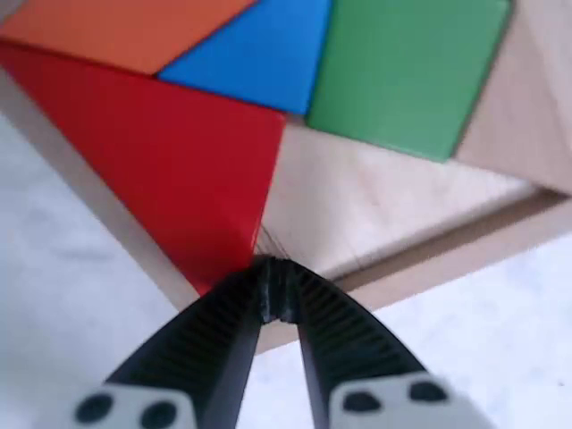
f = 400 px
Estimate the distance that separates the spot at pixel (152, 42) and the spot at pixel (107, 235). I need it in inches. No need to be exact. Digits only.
2
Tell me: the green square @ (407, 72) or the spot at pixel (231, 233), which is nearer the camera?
green square @ (407, 72)
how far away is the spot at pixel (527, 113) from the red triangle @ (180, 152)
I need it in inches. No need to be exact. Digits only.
3
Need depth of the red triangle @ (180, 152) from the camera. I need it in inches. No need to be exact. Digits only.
4
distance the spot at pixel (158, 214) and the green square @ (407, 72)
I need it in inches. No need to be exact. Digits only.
3
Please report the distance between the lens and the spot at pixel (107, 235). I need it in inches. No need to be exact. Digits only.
5
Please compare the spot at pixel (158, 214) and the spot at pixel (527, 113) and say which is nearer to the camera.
spot at pixel (527, 113)
